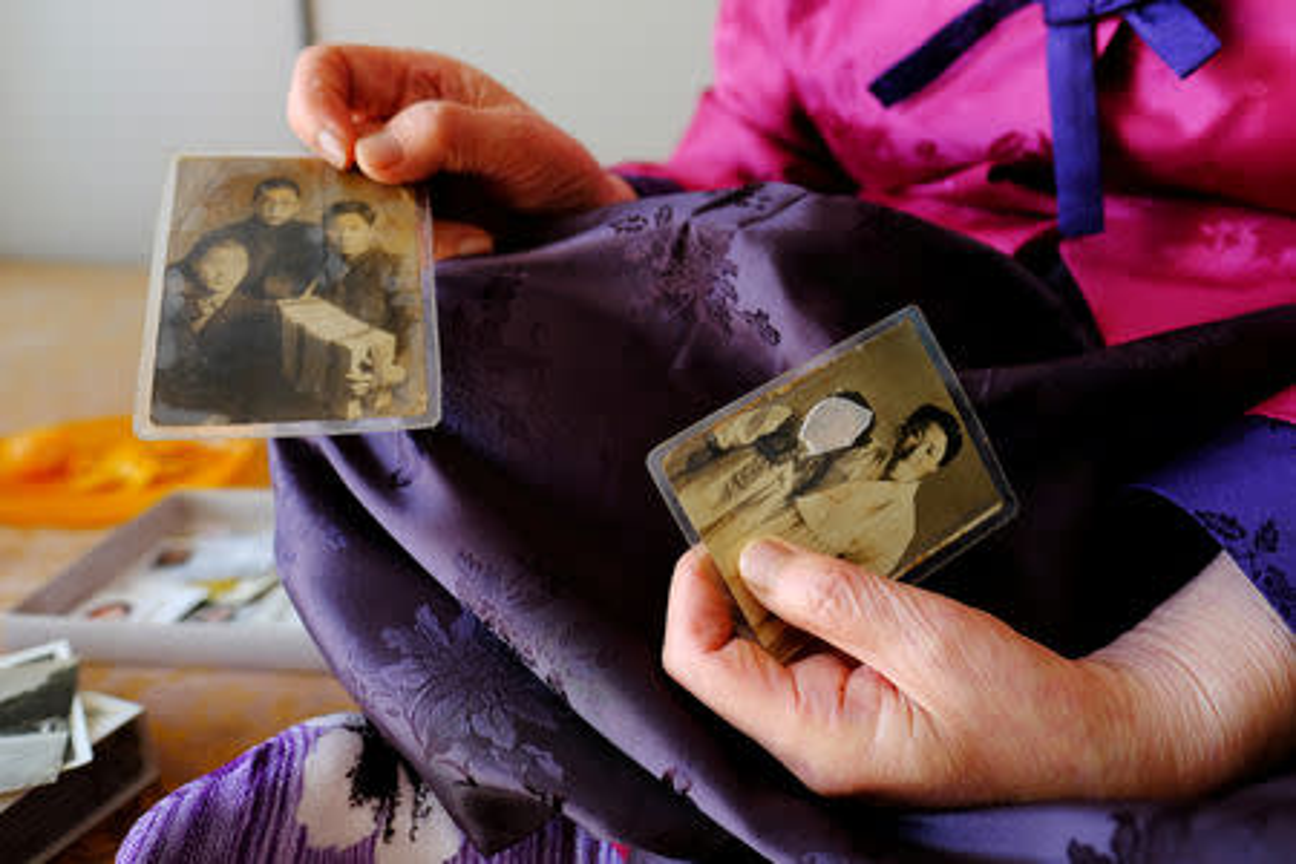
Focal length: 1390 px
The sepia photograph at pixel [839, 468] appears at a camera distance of 37.7 cm.
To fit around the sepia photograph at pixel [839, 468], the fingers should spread 5.9 cm.
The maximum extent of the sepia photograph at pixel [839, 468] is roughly 8.7 cm.
